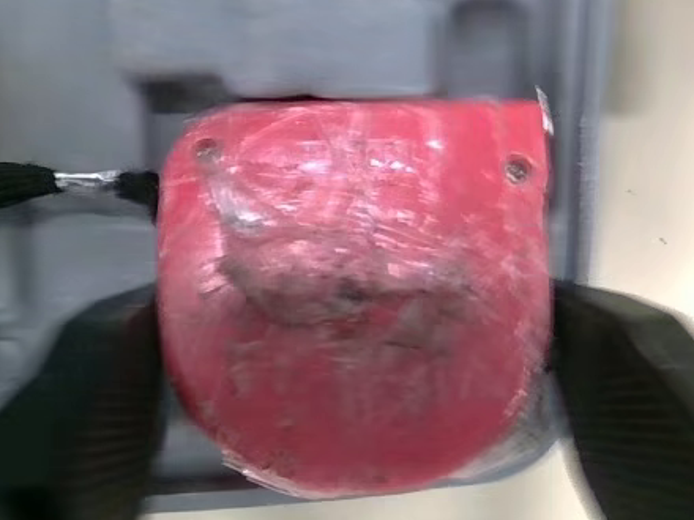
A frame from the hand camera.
1. At what distance from the camera does the point at (145, 215) appear? Tell me briefly.
The camera is separated from the point at (145, 215) by 10.0 cm.
2. Give the 3D distance separating the point at (369, 274) and the point at (268, 107). Tell me briefly.
Measured in 3D, the distance from the point at (369, 274) to the point at (268, 107) is 2.9 cm.
3. Compute the norm of the vector from the point at (570, 222) to the point at (480, 210). Tell me briefly.
The distance from the point at (570, 222) to the point at (480, 210) is 2.1 cm.
4. Give the depth of the point at (480, 210) relative to the camera. Tell me briefly.
The estimated depth of the point at (480, 210) from the camera is 8.9 cm.
5. What's the camera's distance to the point at (268, 107)? Tell me briefly.
In camera coordinates, the point at (268, 107) has a depth of 9.0 cm.
6. What's the camera's distance to the point at (565, 383)? Tell me briefly.
The point at (565, 383) appears at a camera distance of 9.3 cm.
7. Find the distance between the point at (145, 215) and the point at (565, 383). Tell me briefly.
From the point at (145, 215) to the point at (565, 383) it is 7.0 cm.
